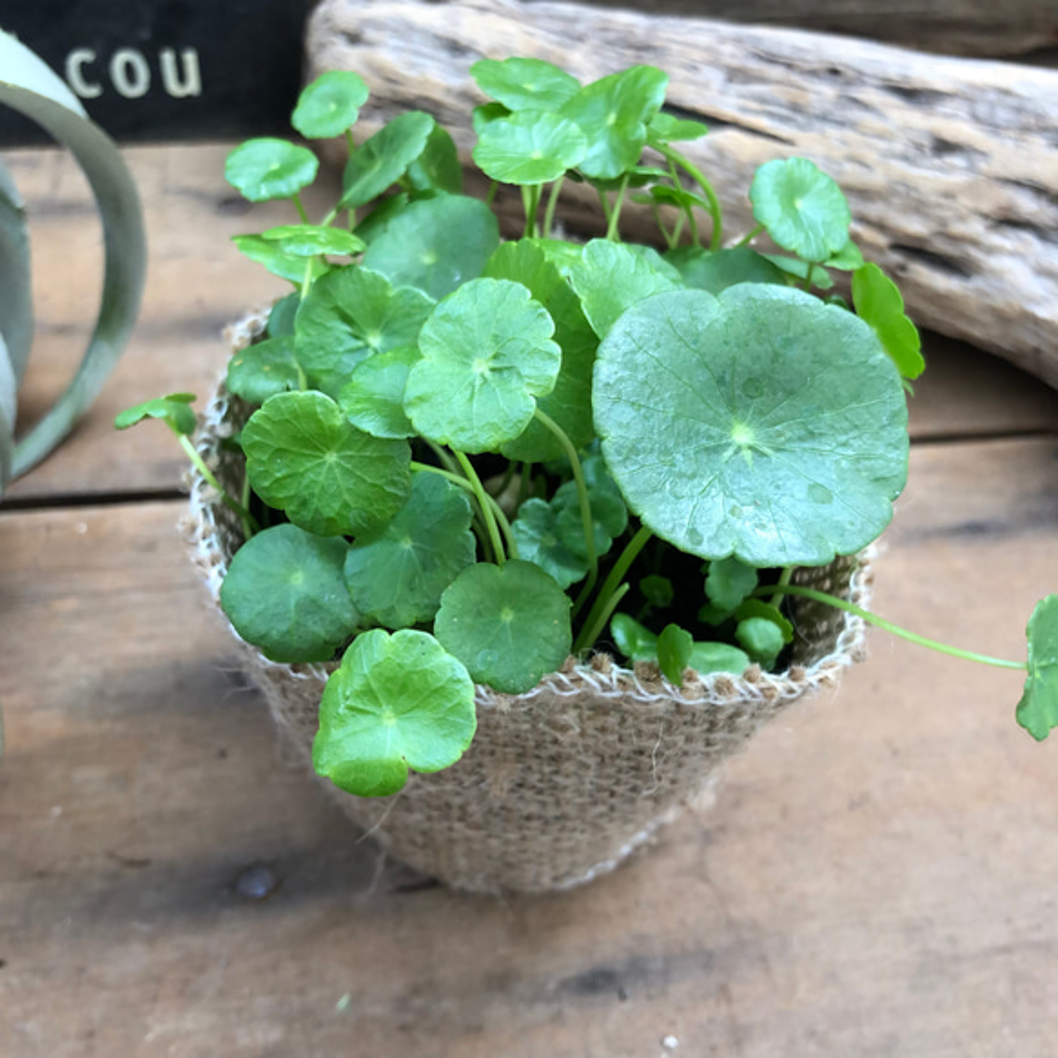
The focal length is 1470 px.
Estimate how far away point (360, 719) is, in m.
0.20
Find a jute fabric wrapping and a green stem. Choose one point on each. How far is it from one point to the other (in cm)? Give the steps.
Jute fabric wrapping: at (550, 734), depth ~ 23.3 cm
Green stem: at (888, 625), depth ~ 22.4 cm
Difference across the image ~ 5.4 cm
Depth difference = 23.3 - 22.4 = 0.9 cm
Distance = sqrt(difference across the image**2 + depth difference**2) = sqrt(5.4**2 + 0.9**2) = 5.5 cm
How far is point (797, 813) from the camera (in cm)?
31.0
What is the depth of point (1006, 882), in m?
0.30
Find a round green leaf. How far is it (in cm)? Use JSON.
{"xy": [754, 425], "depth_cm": 20.6}
